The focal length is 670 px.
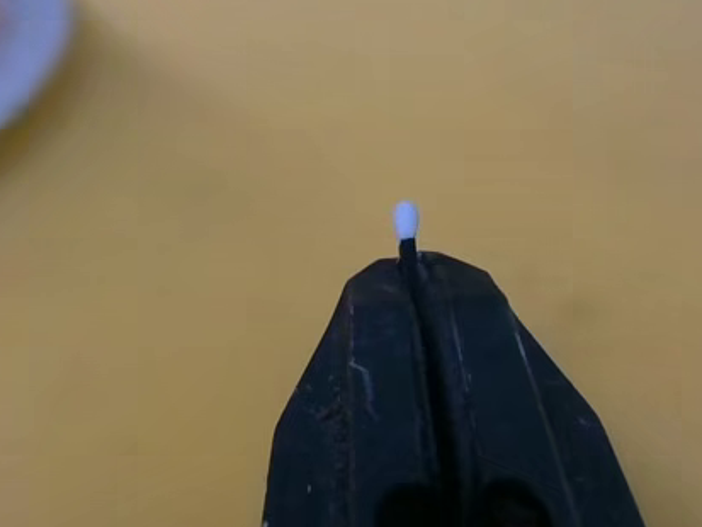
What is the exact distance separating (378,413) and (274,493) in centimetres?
1.2

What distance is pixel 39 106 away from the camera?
0.169 meters

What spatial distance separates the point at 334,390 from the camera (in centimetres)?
7.0

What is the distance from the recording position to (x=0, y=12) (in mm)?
161

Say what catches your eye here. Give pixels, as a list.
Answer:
- match (403,220)

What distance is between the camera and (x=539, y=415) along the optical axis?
0.217 ft

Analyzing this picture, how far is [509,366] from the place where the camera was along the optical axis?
7.1cm

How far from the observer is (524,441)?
0.064 m

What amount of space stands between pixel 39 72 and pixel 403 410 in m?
0.137

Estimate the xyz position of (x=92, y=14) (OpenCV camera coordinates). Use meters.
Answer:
(-0.076, -0.073, 0.190)

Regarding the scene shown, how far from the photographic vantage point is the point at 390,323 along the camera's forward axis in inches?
3.00

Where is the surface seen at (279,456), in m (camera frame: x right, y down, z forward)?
(-0.007, 0.018, 0.066)

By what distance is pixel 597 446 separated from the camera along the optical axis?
0.218 feet

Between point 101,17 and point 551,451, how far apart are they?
180 millimetres
